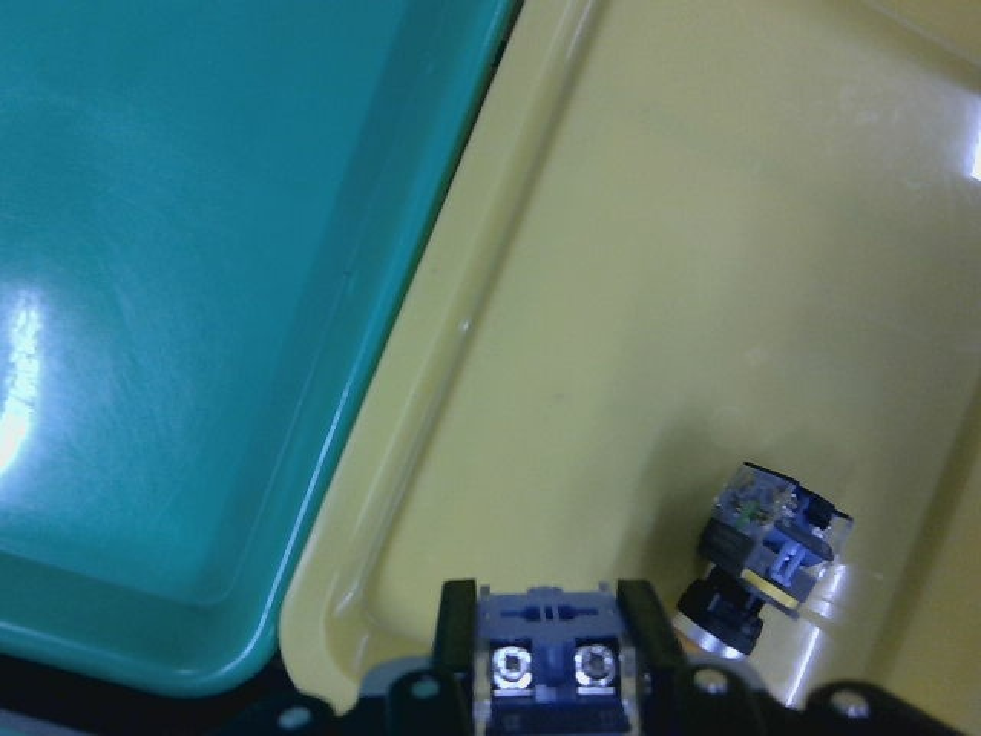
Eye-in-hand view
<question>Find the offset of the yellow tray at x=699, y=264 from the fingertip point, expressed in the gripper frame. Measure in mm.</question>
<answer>66 to the right, 84 up and 119 forward</answer>
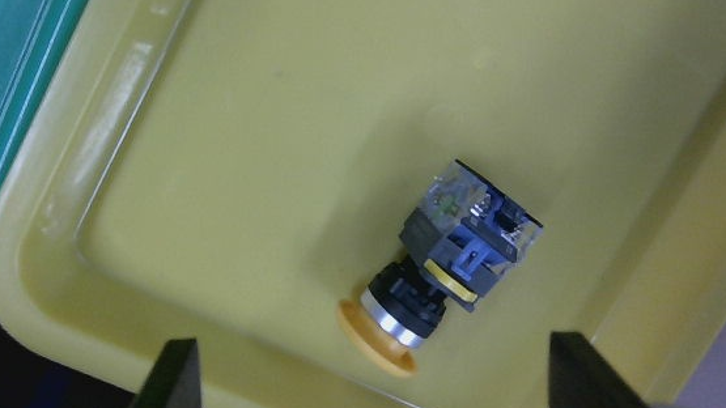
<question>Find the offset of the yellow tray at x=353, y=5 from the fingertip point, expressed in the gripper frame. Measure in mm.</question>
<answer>2 to the left, 97 up and 79 forward</answer>
